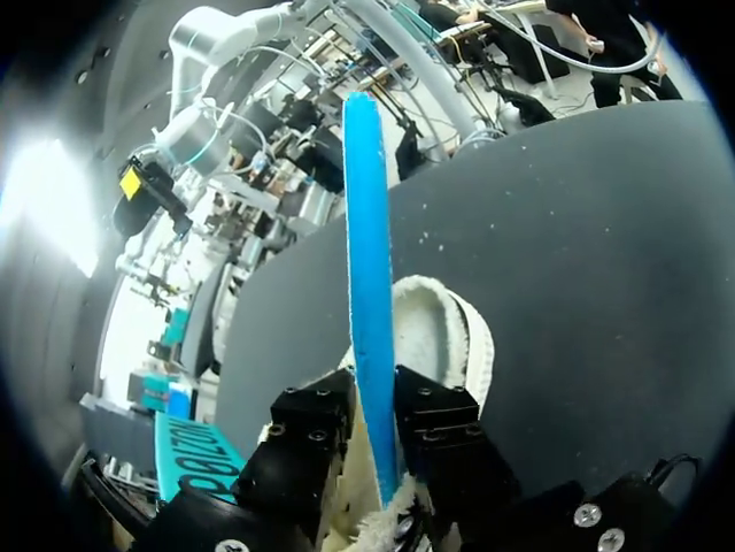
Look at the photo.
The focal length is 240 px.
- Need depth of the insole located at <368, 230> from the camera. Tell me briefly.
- I'd estimate 7.8 centimetres.
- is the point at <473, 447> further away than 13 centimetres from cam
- Nope.
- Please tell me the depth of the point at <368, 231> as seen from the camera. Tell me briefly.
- Estimated at 7.8 centimetres.
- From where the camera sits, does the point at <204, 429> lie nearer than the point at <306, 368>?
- Nope.
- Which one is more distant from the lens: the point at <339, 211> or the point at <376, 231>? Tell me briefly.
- The point at <339, 211>.
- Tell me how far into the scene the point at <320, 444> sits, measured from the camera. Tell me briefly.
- I'd estimate 6.4 centimetres.
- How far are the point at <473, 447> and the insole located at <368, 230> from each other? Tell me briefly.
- Around 7.8 centimetres.
